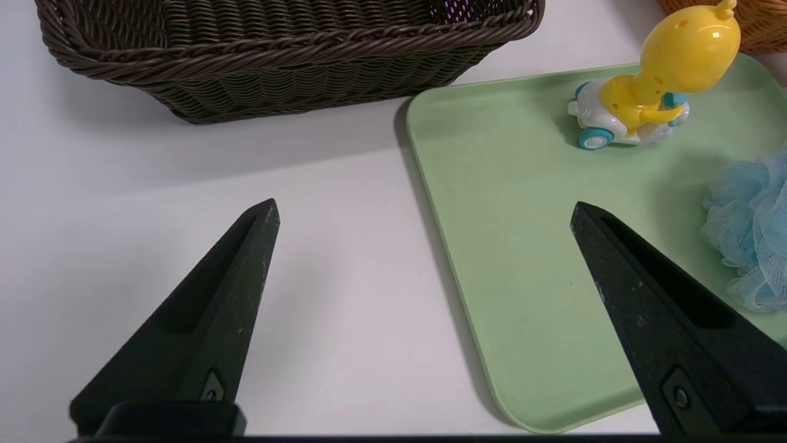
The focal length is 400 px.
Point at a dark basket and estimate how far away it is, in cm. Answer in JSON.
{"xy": [277, 62], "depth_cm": 22.5}
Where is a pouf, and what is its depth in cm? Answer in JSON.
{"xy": [750, 228], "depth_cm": 28.4}
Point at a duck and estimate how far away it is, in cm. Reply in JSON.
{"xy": [652, 92], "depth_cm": 28.9}
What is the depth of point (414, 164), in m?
0.32
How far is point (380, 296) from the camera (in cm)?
27.6
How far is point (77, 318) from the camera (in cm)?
24.8
